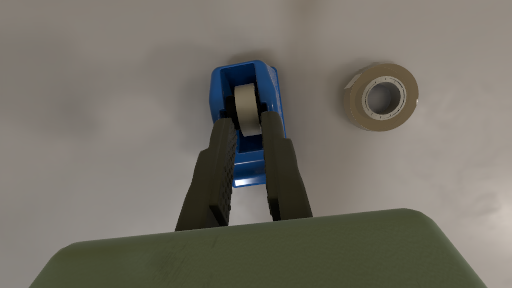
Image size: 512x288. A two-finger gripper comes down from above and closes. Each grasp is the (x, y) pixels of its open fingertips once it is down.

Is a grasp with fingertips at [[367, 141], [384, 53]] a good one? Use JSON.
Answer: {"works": true}

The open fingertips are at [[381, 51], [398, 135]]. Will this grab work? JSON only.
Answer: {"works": true}

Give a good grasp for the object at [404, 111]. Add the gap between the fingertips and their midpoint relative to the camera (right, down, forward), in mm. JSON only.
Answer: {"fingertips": [[377, 52], [377, 142]], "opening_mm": 74, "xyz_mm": [102, -37, 160]}

